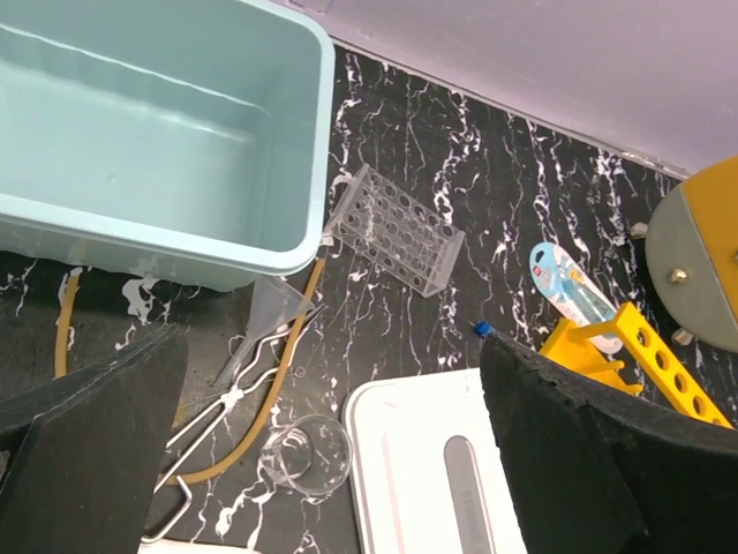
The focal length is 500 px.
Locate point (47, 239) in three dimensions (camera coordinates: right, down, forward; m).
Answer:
(-0.219, -0.026, 0.324)

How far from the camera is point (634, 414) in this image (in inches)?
3.47

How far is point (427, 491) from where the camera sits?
453mm

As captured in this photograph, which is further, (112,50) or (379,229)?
(379,229)

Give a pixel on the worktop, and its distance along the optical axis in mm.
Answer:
(503, 196), 641 mm

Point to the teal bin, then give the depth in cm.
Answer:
[204, 247], 29.2 cm

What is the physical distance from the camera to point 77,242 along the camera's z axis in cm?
32.9

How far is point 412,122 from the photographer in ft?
2.00

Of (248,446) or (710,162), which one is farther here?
(710,162)

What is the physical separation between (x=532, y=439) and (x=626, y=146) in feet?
2.65

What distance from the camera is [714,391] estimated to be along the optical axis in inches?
28.07

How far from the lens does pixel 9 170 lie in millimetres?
380

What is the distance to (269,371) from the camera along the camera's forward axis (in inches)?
16.93

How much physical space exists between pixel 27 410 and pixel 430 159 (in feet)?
1.85

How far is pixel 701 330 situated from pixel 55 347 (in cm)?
71.5

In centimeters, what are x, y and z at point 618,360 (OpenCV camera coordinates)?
(30.2, 10.2, 62.0)

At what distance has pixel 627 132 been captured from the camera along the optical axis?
2.541 feet

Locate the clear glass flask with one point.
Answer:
(310, 456)

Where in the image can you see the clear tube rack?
(397, 226)

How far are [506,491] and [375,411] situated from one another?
159 millimetres

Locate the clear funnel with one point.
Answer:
(276, 309)

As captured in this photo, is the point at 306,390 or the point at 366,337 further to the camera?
the point at 366,337
